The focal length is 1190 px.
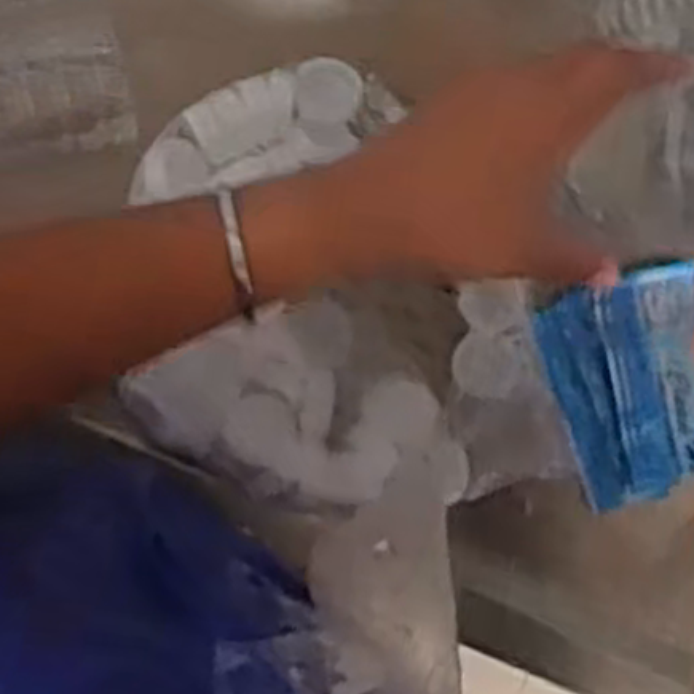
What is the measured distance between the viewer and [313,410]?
54.0 cm

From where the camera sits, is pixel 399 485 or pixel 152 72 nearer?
pixel 399 485

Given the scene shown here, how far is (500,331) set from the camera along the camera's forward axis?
0.571m

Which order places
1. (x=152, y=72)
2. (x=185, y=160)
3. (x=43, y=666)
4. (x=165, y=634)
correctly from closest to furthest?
(x=43, y=666) < (x=165, y=634) < (x=185, y=160) < (x=152, y=72)

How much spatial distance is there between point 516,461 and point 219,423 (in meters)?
0.143

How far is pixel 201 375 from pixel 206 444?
30 millimetres

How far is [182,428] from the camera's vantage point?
52.0 cm

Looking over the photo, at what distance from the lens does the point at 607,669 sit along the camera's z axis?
23.05 inches

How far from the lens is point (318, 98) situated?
0.532m

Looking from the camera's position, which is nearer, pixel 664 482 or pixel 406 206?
pixel 406 206

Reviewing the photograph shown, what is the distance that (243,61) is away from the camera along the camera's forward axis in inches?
23.47

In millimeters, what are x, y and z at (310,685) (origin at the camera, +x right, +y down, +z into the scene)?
(-11, 89, 331)

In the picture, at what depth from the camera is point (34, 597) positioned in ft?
1.099

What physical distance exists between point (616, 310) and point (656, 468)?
76 millimetres

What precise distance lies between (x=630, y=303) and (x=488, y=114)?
0.592 feet

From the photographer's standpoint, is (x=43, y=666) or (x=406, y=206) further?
(x=406, y=206)

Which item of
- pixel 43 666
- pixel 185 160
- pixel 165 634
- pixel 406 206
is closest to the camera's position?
pixel 43 666

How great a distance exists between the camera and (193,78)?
1.922ft

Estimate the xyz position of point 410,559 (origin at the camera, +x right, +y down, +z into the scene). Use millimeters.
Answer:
(16, 56, 331)

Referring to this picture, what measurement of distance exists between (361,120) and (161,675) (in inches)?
11.66

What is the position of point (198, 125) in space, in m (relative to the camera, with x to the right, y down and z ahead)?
(-0.066, -0.098, 0.518)

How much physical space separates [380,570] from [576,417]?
0.275 metres

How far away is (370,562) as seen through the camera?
33.0 centimetres
